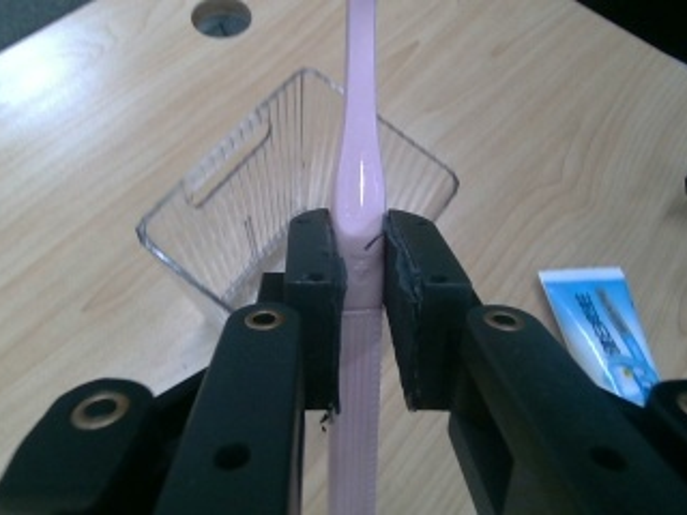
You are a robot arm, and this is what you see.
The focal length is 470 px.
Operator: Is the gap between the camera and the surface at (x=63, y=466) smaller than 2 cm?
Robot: No
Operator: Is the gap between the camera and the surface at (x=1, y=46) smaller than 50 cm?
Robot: No
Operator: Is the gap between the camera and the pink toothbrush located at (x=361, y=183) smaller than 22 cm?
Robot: Yes
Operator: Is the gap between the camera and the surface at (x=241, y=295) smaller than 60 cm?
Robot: Yes
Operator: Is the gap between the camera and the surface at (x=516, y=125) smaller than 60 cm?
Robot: Yes
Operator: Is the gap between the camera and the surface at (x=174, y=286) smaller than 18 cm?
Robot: No
